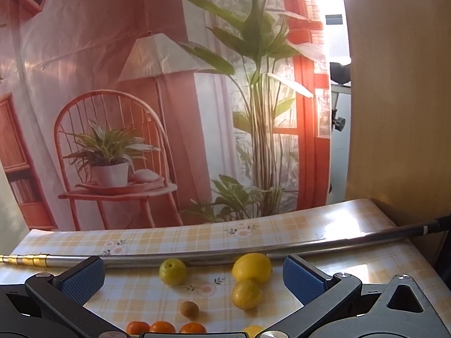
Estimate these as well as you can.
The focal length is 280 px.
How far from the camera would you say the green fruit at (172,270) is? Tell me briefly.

The green fruit at (172,270) appears at a camera distance of 44.1 cm.

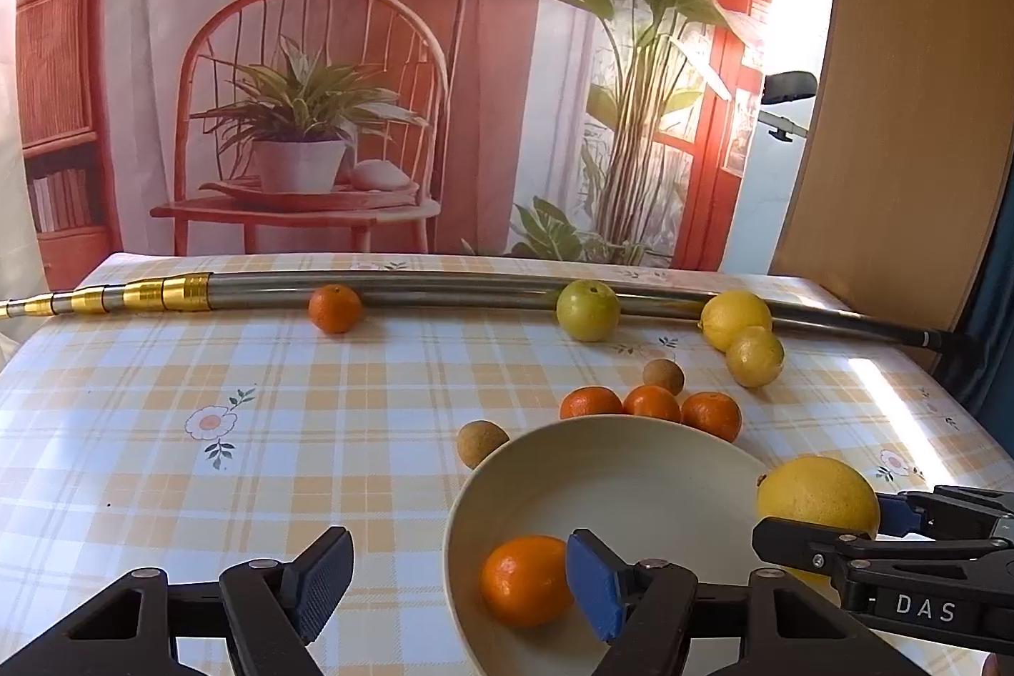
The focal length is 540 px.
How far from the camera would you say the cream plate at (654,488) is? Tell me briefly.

The cream plate at (654,488) appears at a camera distance of 26.9 cm.

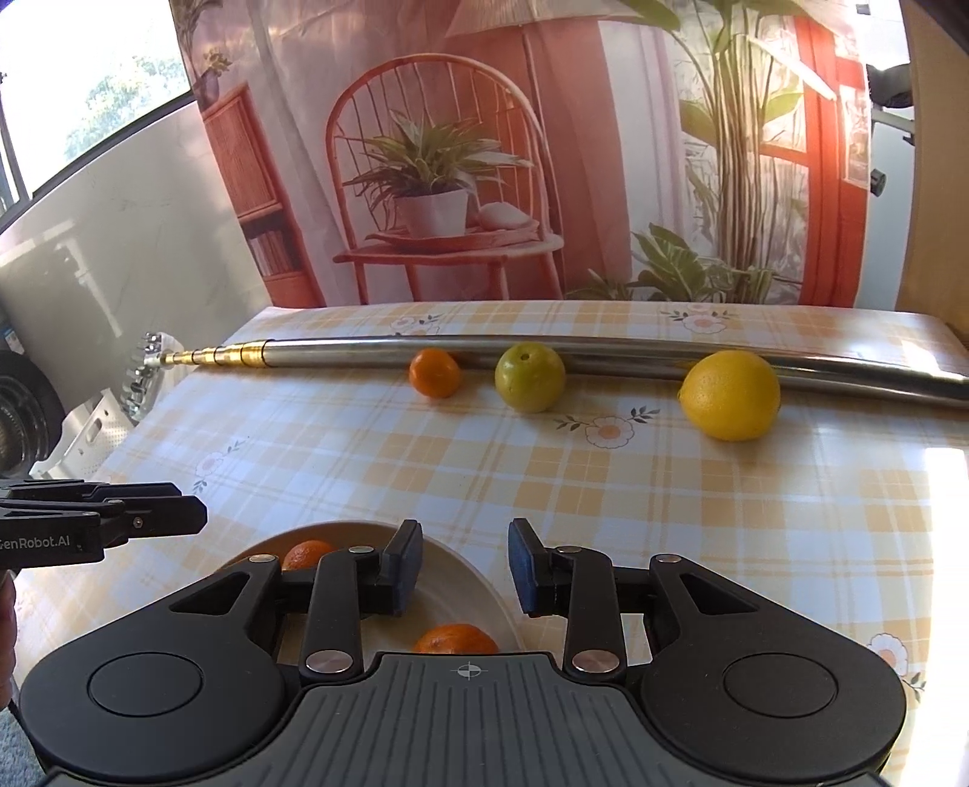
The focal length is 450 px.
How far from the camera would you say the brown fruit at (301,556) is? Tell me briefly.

The brown fruit at (301,556) appears at a camera distance of 20.7 cm.

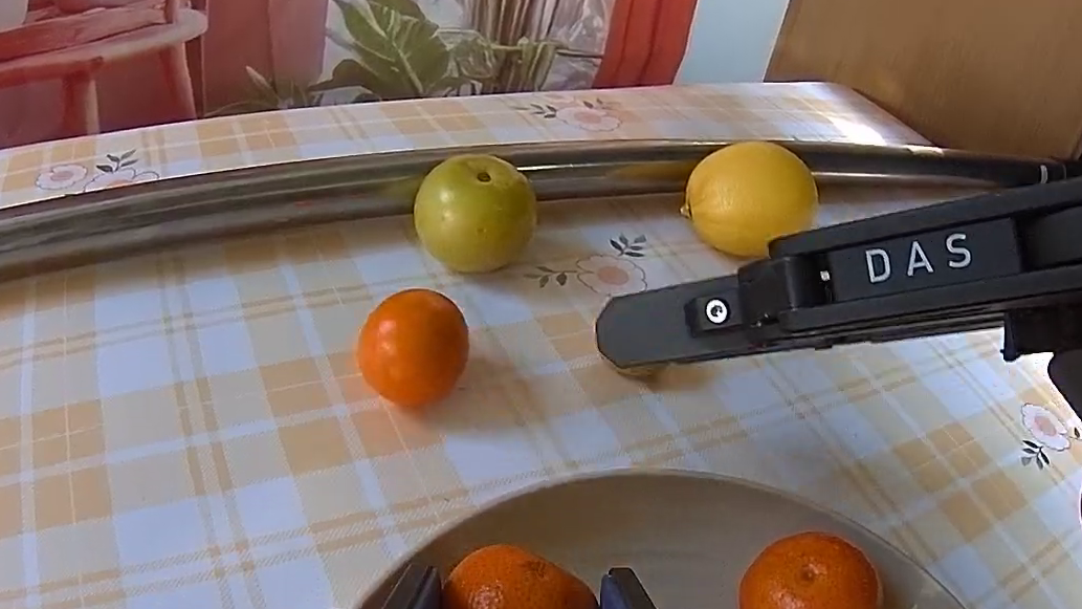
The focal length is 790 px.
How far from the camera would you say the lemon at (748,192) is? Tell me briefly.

The lemon at (748,192) appears at a camera distance of 32.7 cm.

